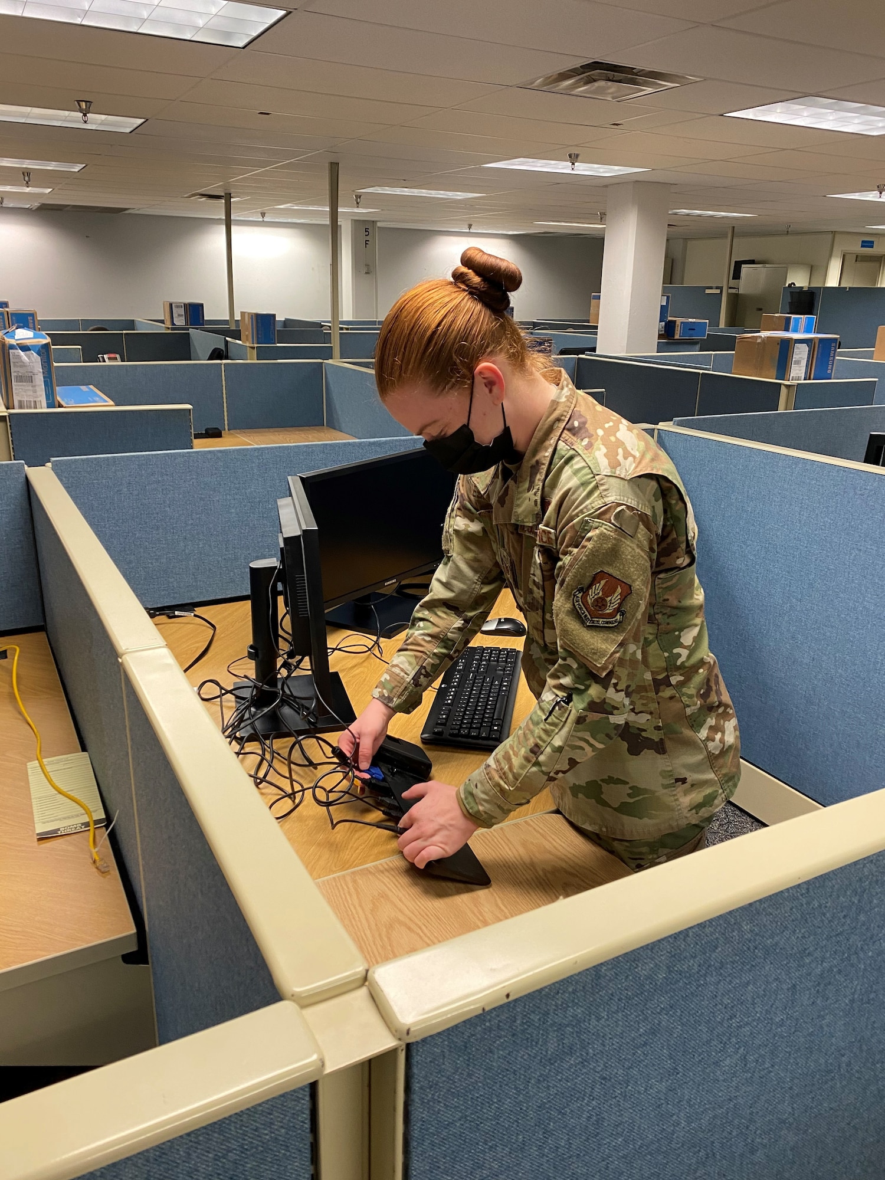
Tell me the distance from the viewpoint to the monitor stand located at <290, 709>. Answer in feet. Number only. 6.6
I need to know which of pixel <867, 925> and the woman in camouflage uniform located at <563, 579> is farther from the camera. woman in camouflage uniform located at <563, 579>
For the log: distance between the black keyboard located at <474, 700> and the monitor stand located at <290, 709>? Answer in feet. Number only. 1.0
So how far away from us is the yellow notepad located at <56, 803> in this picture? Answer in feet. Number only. 5.8
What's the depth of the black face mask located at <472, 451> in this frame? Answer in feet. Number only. 5.2
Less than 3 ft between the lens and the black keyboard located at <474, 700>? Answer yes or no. No
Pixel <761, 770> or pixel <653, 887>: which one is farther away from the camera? pixel <761, 770>
